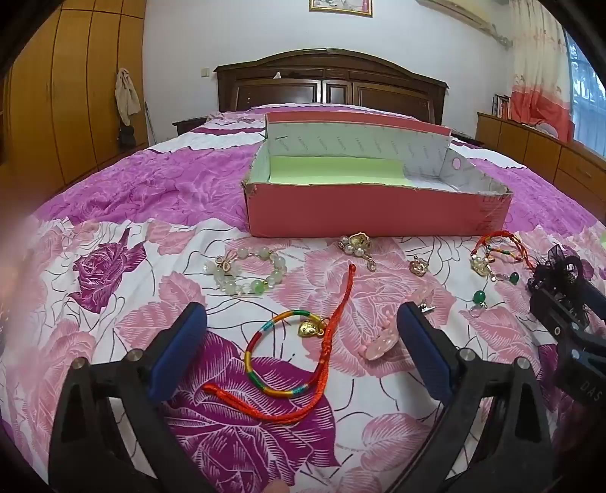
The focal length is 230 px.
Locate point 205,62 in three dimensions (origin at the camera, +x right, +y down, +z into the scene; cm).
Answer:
(-83.1, -159.7, 148.4)

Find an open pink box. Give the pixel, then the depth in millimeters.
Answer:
(364, 212), 166 millimeters

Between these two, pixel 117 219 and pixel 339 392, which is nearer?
pixel 339 392

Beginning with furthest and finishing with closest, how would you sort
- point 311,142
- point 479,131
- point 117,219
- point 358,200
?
point 479,131 → point 311,142 → point 117,219 → point 358,200

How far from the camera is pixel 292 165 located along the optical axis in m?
0.296

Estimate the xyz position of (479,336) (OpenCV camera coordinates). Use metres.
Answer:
(0.106, 0.055, 0.098)

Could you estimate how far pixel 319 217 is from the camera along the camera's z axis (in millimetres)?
170

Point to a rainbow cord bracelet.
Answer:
(282, 357)

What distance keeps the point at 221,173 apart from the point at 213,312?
0.244 m

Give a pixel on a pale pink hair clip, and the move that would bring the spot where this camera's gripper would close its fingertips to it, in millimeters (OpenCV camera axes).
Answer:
(379,341), offset (42, 17, -22)

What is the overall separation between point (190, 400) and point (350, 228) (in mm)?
155

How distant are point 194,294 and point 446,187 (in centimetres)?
33.9

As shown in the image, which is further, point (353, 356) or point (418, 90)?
point (418, 90)

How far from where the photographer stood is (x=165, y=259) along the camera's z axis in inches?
5.96

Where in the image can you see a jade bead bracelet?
[250, 271]

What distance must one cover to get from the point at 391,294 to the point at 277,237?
0.096m

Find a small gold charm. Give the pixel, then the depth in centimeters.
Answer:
(419,266), 15.7 centimeters

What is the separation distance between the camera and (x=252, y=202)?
16.5 centimetres

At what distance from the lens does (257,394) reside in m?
0.084

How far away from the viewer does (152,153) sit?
1.718ft

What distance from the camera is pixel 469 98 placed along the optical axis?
1.466 m

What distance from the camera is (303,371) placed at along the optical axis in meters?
0.095
